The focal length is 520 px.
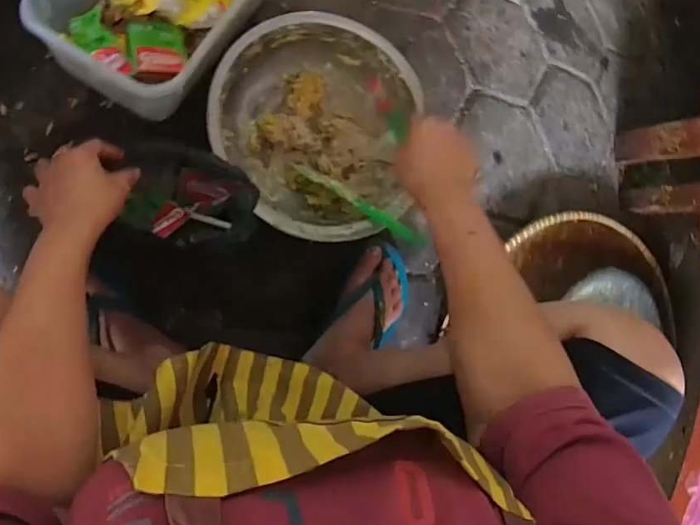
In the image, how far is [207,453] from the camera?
0.238 meters

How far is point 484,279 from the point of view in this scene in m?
0.399

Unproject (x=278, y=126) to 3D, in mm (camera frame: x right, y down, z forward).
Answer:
(-87, -175, 642)

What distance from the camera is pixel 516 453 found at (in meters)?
0.293

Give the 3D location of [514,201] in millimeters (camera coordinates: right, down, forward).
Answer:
(266, -96, 789)

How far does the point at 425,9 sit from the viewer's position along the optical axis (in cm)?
73.5

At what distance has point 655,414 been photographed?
376 mm

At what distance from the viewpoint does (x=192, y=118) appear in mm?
596

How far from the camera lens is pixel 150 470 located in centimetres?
21.5

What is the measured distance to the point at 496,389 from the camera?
35.2cm

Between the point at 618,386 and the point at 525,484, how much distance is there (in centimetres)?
15.4

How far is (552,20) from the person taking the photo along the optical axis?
83.3 centimetres

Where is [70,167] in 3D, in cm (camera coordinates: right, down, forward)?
(-22.7, -8.2, 37.5)
